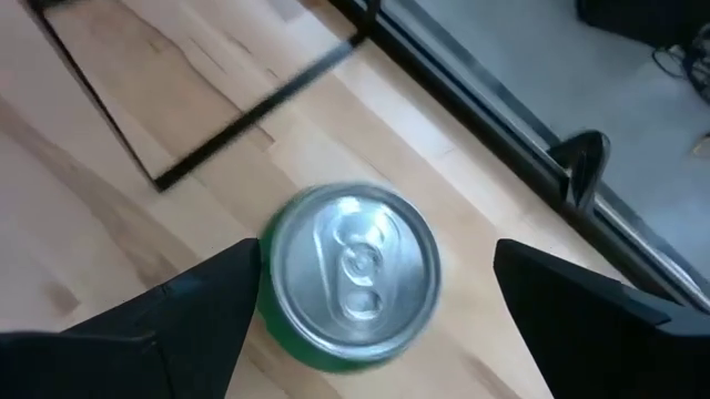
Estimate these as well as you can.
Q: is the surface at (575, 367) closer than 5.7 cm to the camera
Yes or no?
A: No
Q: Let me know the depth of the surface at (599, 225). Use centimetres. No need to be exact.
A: 28 cm
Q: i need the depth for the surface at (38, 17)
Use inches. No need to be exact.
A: 9 in
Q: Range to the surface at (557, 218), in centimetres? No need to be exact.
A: 29 cm
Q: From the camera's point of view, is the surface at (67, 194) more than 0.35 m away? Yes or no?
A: No
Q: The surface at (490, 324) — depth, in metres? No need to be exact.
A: 0.24 m
